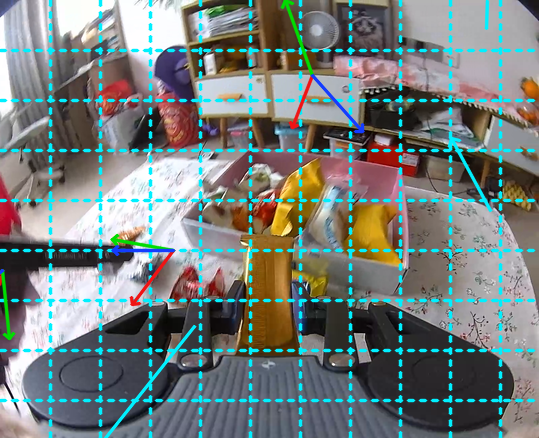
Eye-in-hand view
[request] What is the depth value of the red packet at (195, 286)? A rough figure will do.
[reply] approximately 23 cm
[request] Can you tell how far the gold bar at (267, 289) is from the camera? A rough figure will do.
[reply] approximately 13 cm
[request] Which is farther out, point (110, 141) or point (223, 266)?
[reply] point (110, 141)
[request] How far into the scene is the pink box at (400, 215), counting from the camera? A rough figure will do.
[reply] approximately 27 cm
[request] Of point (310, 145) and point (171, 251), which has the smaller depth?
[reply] point (171, 251)
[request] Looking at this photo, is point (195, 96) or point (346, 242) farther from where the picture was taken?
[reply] point (195, 96)
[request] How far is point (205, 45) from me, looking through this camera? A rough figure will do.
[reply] approximately 93 cm
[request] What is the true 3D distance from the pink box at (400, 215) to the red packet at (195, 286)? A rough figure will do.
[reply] approximately 24 cm
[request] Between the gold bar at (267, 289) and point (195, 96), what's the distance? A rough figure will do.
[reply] approximately 119 cm
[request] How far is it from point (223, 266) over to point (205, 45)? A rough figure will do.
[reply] approximately 114 cm
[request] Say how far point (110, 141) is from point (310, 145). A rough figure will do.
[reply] approximately 132 cm
